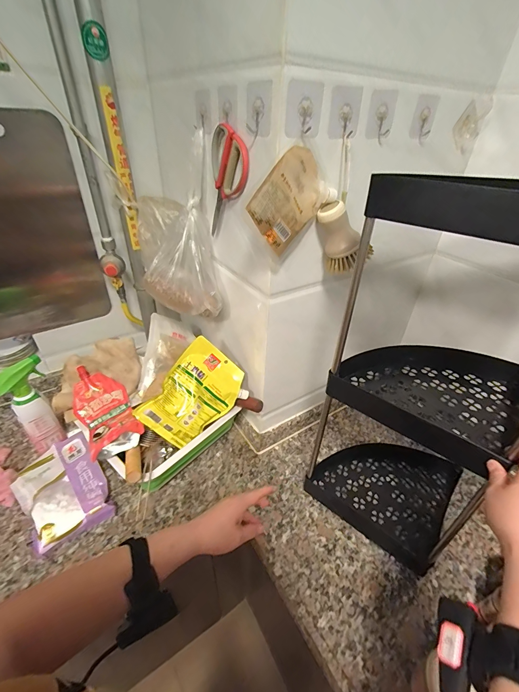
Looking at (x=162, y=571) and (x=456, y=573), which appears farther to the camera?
(x=456, y=573)

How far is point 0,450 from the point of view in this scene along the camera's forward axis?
0.74 m

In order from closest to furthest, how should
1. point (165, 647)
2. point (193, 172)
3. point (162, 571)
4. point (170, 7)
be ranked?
point (162, 571)
point (193, 172)
point (170, 7)
point (165, 647)

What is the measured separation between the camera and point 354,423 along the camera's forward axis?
0.84 metres

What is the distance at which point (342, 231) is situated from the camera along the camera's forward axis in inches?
18.80

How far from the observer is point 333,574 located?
0.56 meters

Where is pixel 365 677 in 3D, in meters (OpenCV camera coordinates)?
(0.155, 0.488, 0.459)

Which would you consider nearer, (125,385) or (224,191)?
(224,191)

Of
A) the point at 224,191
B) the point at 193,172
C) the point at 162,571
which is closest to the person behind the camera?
the point at 162,571

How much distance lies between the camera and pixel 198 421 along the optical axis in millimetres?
644

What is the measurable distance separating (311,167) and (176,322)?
49.7 cm

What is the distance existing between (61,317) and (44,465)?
0.51 metres

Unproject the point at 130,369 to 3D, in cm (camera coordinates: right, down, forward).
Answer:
(-29.9, 5.4, 72.4)

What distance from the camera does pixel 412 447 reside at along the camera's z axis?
2.569ft

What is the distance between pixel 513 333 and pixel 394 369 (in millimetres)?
298

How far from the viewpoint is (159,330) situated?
28.84 inches

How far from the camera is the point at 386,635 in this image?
1.633 feet

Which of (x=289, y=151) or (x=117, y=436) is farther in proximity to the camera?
(x=117, y=436)

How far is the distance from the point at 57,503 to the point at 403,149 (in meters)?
0.93

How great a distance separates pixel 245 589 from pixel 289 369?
938mm

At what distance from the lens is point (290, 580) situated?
1.796 ft

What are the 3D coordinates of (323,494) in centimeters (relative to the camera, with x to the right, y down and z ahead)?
(13.8, 32.1, 67.5)

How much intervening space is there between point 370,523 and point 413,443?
24.9 cm
